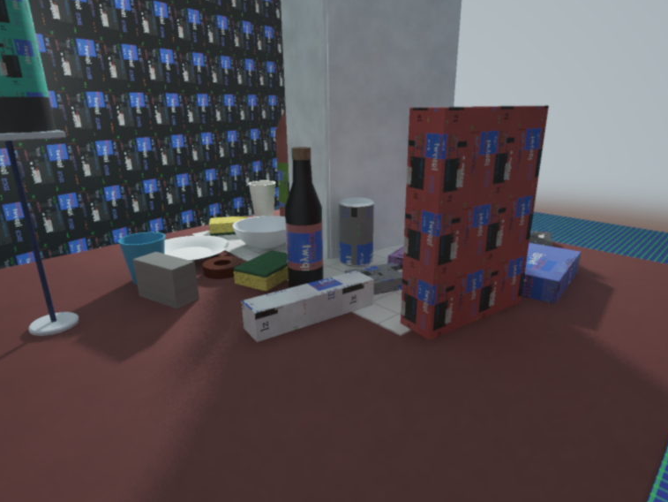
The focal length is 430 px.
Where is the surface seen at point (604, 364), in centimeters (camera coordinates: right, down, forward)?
(32.3, 13.5, 50.9)

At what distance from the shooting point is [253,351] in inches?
21.53

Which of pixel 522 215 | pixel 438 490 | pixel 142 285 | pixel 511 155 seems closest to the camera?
pixel 438 490

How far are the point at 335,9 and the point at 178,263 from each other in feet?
1.629

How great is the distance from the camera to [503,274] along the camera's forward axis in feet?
2.025

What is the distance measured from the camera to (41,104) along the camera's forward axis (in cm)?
52.2

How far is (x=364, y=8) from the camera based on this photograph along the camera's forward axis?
75.4 cm

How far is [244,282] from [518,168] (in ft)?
1.506

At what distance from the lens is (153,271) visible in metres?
0.669

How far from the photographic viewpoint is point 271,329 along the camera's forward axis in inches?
22.39

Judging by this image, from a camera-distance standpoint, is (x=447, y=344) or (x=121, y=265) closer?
(x=447, y=344)

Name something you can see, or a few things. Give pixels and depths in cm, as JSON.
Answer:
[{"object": "sponge", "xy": [263, 271], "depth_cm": 71.8}, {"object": "box", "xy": [306, 305], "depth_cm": 59.1}, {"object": "plate", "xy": [195, 247], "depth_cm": 93.7}, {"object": "bowl", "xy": [261, 226], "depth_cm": 100.5}]

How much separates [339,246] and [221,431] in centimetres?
50.3

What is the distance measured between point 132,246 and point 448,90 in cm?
68.4

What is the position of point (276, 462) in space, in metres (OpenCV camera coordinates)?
(-0.050, 0.185, 0.375)

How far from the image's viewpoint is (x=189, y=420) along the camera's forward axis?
428 millimetres

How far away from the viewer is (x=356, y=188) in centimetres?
84.8

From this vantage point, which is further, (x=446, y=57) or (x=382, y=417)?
(x=446, y=57)
